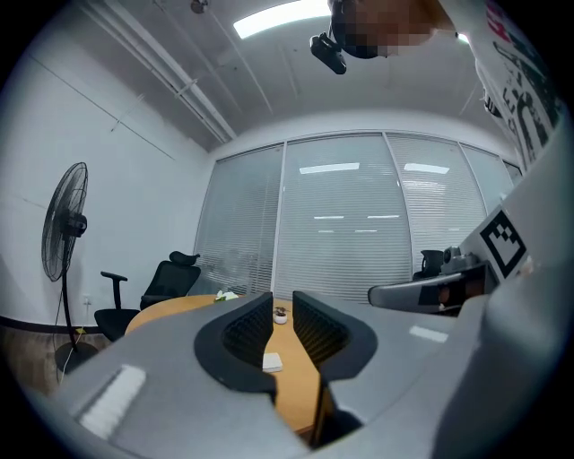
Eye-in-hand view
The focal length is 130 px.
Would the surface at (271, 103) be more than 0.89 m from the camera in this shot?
Yep.
